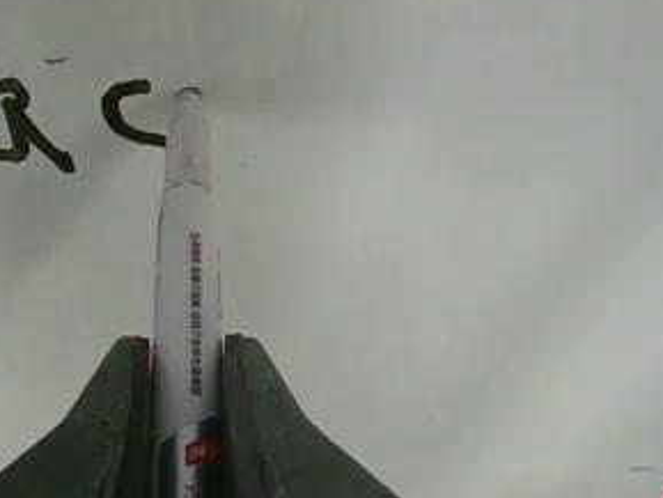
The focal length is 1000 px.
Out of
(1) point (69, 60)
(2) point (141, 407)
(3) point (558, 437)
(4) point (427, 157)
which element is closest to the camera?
(2) point (141, 407)

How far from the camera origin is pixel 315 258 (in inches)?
8.76

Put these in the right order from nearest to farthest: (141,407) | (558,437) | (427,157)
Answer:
1. (141,407)
2. (427,157)
3. (558,437)

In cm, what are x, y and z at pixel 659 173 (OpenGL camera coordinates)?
(6.8, 1.6, -22.0)

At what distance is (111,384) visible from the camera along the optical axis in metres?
0.117

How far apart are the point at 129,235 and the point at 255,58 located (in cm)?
5.1

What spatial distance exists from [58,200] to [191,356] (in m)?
0.082

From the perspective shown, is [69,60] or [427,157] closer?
[69,60]

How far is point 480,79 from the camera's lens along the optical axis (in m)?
0.193

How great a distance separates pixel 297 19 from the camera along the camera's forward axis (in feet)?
0.578

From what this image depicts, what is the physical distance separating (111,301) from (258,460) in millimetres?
135

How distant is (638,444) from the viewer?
30.0 cm

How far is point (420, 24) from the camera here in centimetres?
18.1

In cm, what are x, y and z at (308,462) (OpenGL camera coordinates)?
(-0.3, -2.0, -9.5)

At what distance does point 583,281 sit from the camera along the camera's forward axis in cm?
24.3

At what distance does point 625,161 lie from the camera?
0.216m

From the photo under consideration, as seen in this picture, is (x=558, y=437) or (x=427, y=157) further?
(x=558, y=437)

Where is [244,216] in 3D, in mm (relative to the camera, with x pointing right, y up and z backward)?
(-19, 7, -209)

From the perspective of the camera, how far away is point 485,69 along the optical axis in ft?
0.628

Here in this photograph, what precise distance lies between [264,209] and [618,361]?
4.42 inches

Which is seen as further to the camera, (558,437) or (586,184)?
(558,437)

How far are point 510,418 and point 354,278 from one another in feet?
0.258

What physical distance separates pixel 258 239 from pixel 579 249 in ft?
0.242
